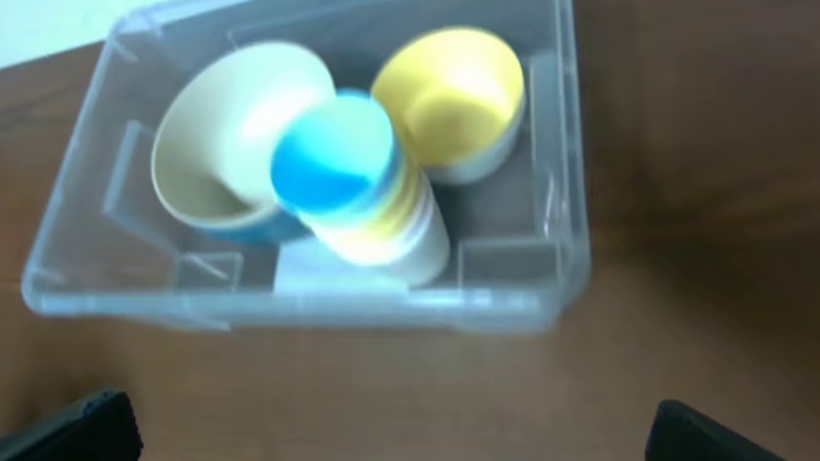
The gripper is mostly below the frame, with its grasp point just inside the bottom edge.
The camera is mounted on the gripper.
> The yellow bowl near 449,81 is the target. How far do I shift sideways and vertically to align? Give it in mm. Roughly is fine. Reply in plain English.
Shift it 51 mm right and 10 mm up.
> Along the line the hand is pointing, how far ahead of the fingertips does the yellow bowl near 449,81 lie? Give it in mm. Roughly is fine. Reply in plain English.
383 mm or so.
